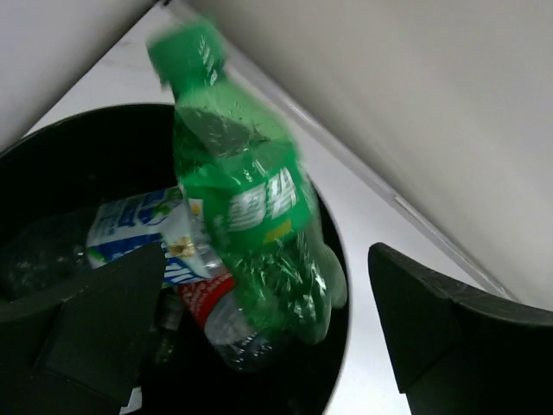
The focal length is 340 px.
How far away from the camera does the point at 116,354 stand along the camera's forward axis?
0.105 meters

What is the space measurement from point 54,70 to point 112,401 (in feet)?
1.308

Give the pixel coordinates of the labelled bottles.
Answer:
[264, 203]

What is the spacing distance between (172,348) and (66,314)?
0.284 metres

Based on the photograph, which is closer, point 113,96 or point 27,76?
point 27,76

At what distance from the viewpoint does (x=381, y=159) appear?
0.623 m

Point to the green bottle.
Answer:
[251,217]

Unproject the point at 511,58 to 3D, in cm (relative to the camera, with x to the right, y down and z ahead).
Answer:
(26.9, -17.8, 38.8)

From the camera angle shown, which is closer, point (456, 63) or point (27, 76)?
point (27, 76)

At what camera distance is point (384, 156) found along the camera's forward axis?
0.615 metres

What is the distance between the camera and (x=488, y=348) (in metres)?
0.065

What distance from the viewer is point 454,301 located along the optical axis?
0.080m

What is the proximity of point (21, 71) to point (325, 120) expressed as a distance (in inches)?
17.13

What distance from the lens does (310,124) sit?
57.2 centimetres

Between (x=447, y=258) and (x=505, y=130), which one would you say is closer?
(x=505, y=130)

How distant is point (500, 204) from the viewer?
23.05 inches

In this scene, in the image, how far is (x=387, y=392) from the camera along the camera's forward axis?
1.833ft

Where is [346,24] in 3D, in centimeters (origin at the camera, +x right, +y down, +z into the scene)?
(8.9, -24.8, 44.3)

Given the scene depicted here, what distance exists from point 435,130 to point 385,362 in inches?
15.29
